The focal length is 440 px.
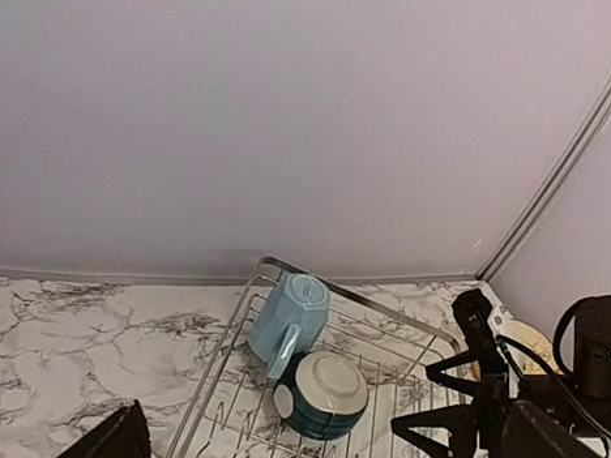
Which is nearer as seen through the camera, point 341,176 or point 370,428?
point 370,428

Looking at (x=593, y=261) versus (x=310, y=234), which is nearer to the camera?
(x=310, y=234)

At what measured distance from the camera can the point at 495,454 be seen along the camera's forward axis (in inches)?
12.00

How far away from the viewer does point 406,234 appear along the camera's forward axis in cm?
79.9

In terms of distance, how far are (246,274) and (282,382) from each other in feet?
0.806

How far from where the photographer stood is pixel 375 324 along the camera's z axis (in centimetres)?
72.8

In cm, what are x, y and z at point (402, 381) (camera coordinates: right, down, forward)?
(14.9, 23.7, 64.4)

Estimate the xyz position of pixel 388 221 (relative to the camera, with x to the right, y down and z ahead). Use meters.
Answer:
(0.143, -0.013, 0.754)

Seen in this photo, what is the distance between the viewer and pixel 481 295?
33.7 centimetres

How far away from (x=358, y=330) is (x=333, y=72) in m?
0.405

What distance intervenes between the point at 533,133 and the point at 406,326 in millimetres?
435

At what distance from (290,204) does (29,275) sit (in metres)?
0.390

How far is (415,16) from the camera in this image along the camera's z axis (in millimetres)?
502

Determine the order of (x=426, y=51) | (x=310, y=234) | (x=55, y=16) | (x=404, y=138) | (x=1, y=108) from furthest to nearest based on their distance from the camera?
(x=310, y=234) > (x=404, y=138) > (x=426, y=51) > (x=1, y=108) > (x=55, y=16)

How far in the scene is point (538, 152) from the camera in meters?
0.793

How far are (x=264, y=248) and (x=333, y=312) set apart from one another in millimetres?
155

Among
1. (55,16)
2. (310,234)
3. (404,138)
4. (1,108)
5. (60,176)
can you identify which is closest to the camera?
(55,16)

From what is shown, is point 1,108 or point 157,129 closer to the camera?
point 1,108

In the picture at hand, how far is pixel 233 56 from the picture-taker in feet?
1.514

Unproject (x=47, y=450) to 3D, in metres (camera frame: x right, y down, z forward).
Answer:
(-0.268, 0.232, 0.366)

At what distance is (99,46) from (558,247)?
936 mm

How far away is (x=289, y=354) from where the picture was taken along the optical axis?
49.6 centimetres

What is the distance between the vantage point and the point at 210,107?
1.623ft
